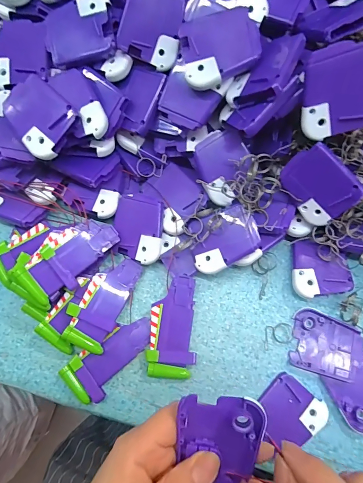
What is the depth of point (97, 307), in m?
0.28
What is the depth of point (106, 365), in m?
0.28
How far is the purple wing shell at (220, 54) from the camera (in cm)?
25.5
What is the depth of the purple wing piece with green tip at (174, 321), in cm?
29.2
